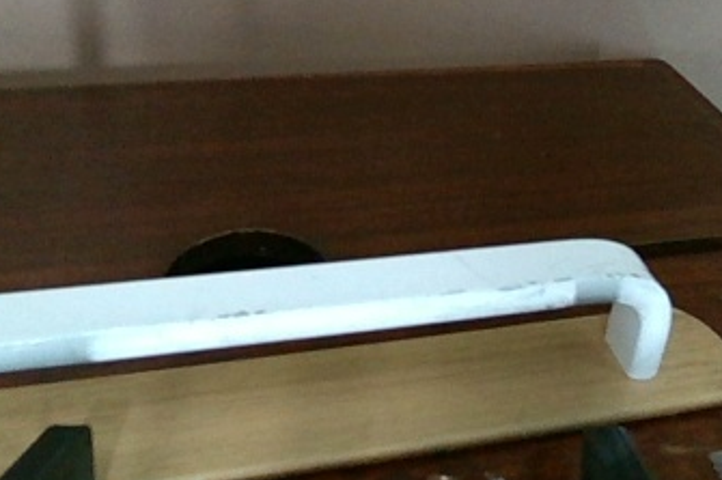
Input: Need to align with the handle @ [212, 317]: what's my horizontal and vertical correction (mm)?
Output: left 20; up 32
